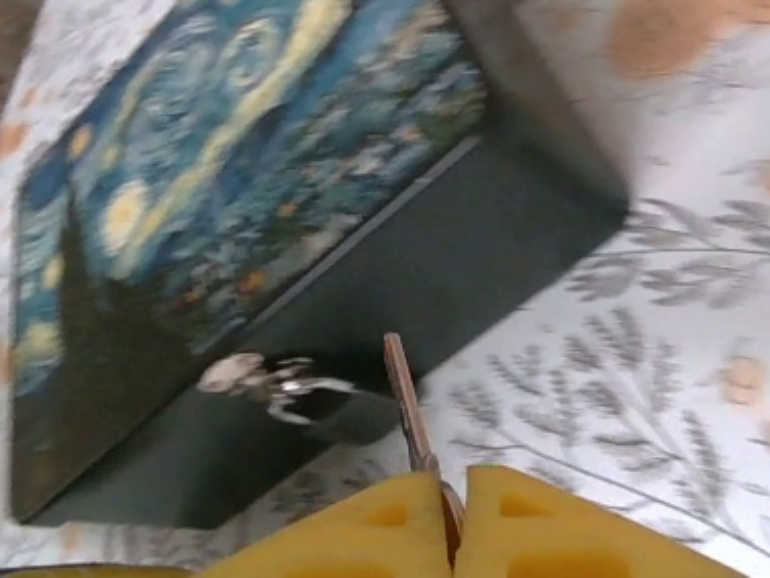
Measured left/right from the fingertips, the box at (250, 146) sits 6 cm to the left.
Along the tool axis, the box at (250, 146) sits beyond the tool tip by 18 cm.
